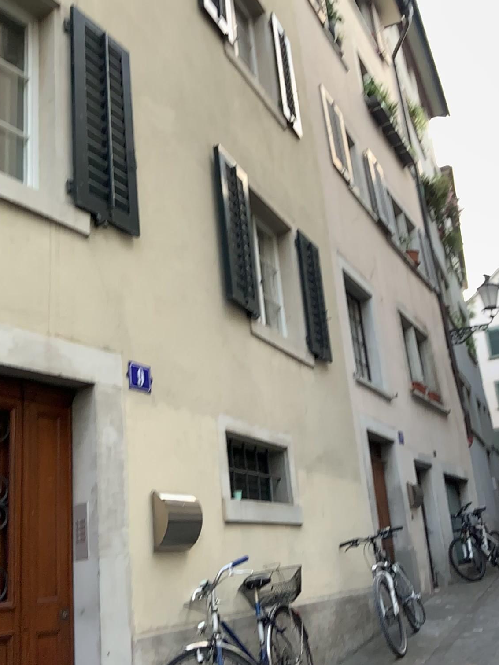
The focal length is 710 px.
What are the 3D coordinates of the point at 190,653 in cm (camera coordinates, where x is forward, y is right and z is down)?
(367, -31, 169)

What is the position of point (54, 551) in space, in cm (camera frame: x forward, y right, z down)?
(355, -98, 110)

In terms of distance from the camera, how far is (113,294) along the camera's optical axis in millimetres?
4161

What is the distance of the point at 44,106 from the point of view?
14.0ft

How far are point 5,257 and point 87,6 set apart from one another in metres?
2.02

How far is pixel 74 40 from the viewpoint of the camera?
443 cm

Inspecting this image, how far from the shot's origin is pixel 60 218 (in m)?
3.90

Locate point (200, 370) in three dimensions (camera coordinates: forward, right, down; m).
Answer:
(4.87, -0.34, 0.26)

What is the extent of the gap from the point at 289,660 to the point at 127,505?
1.61 m

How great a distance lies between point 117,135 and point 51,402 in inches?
68.6

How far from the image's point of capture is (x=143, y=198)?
4.65 meters

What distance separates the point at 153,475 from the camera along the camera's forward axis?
4061 mm

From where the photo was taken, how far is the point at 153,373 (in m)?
4.35

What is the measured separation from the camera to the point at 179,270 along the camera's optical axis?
491cm

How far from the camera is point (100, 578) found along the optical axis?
3.54 metres
